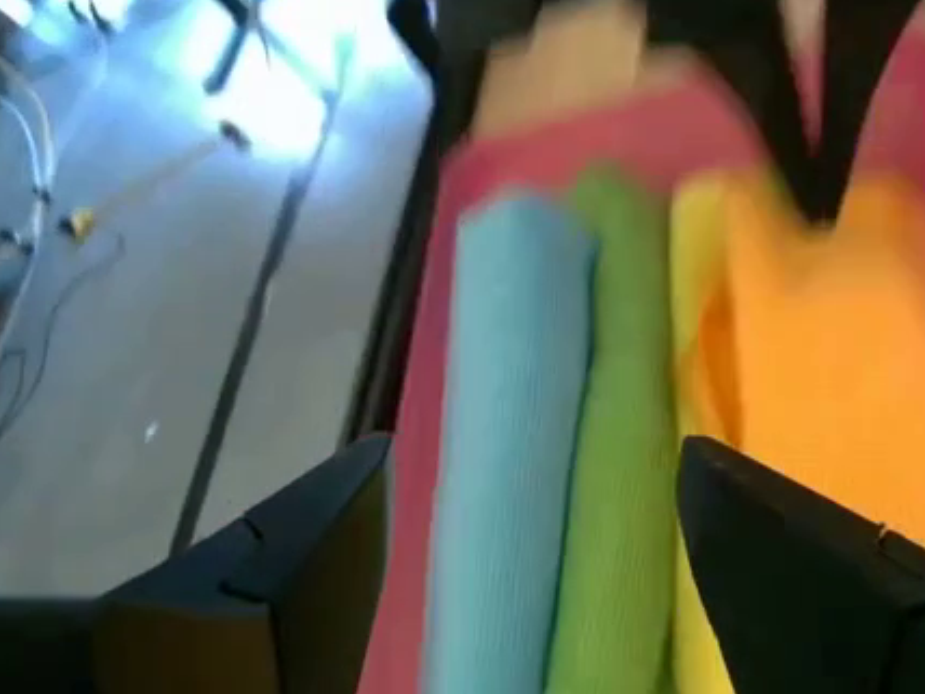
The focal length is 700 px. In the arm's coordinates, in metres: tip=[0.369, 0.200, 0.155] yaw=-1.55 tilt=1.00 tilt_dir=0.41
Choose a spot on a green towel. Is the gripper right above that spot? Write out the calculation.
Green towel: pixel (610, 641)
Going straight down, the gripper lands at: (762, 624)
Offset right in the image ≈ -0.036 m
Offset up in the image ≈ -0.007 m
Image right, in the arm's axes = (cos(yaw), sin(yaw)) = (cos(-1.55), sin(-1.55)) = (0.021, -1.000)
Image up, in the arm's axes = (-sin(yaw), cos(yaw)) = (1.000, 0.021)
Move = offset right * image right + offset up * image up = -0.036 * (0.021, -1.000) + (-0.007) * (1.000, 0.021) = (-0.008, 0.036) m
New position = tip + move = (0.369, 0.200) + (-0.008, 0.036) = (0.361, 0.236) m
Distance to move = sqrt((-0.008)^2 + 0.036^2) = 0.037 m
Lined up (within 0.02 m)? 0.037 >= 0.02, so no
